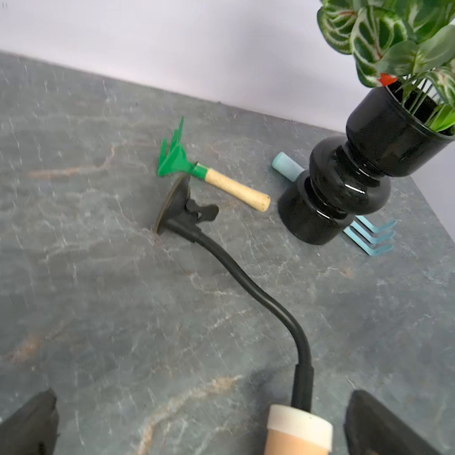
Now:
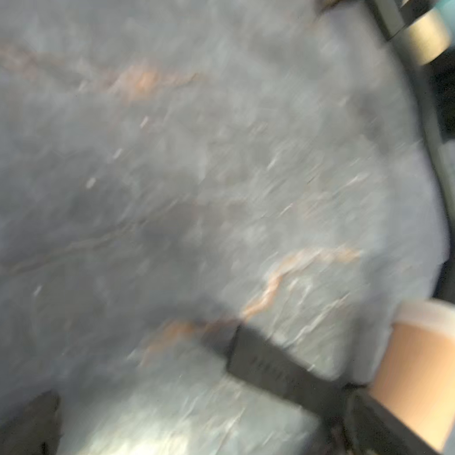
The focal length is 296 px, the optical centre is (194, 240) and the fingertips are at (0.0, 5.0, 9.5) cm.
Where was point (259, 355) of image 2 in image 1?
out of view
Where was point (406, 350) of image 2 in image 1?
[269, 454]
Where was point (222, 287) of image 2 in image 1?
[101, 452]
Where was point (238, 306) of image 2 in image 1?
out of view
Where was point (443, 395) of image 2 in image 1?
out of view
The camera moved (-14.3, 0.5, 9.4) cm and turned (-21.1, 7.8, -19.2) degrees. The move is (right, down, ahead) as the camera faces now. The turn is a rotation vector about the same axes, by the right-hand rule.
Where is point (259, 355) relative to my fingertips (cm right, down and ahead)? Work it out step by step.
Match in image 1: out of view, so can't triangulate
Depth ≈ 15.1 cm
Right of the camera ≈ 3.3 cm
Down from the camera ≈ 5.5 cm
Offset = (right, down, depth) - fingertips = (3.3, 5.5, 15.1) - (0.0, 5.0, 9.5) = (3.3, 0.5, 5.6) cm
Between the fingers? no
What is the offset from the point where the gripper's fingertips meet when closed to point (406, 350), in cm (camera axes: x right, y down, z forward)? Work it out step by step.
Match in image 1: (269, 454)
Lens distortion: small
With the camera's turn undone = (269, 454) rotated by (21.1, -7.8, 19.2) degrees = (174, 322)
Shift in x = 174 - 406 = -232 px
Pixels from centre = 174 - 194 = -20 px
Depth = (focal length · move right - pixels from centre · move ahead) / shift = (296 · (-14.3) - (-20) · 9.4) / (-232) = (-4232.8 - (-188)) / (-232) = -4044.8 / (-232) = 17.4 cm
Right of the camera ≈ 12.4 cm
Down from the camera ≈ 6.1 cm
Offset = (right, down, depth) - fingertips = (12.4, 6.1, 17.4) - (0.0, 5.0, 9.5) = (12.4, 1.1, 7.9) cm
Between the fingers? no
